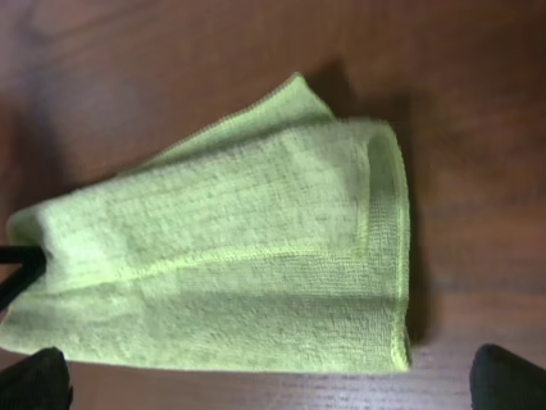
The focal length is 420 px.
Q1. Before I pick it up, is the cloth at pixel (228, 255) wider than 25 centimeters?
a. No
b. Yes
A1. a

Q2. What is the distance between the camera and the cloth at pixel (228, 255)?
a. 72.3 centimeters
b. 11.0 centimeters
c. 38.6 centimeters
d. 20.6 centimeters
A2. d

